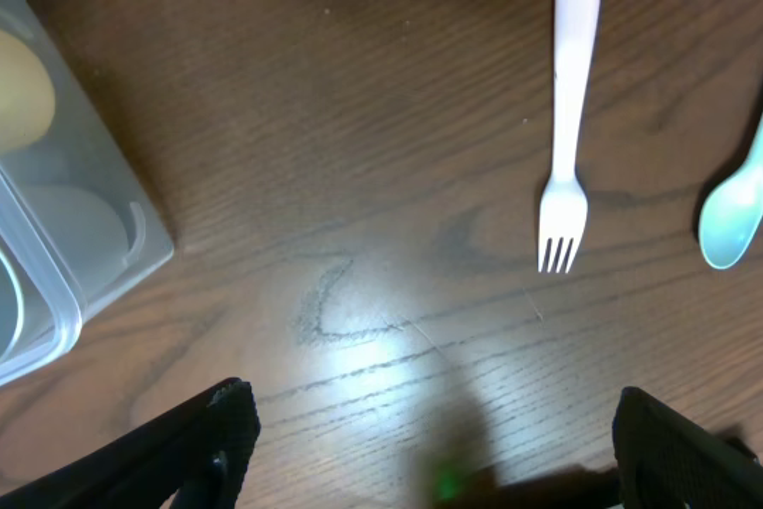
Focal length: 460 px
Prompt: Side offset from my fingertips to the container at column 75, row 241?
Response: Left: 14.5 centimeters.

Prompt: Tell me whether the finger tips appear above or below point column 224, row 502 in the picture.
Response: Above.

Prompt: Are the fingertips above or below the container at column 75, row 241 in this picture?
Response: Below.

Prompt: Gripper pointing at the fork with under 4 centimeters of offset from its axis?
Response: No.

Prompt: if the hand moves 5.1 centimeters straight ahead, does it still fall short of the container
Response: Yes.

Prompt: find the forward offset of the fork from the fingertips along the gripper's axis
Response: 16.2 centimeters.

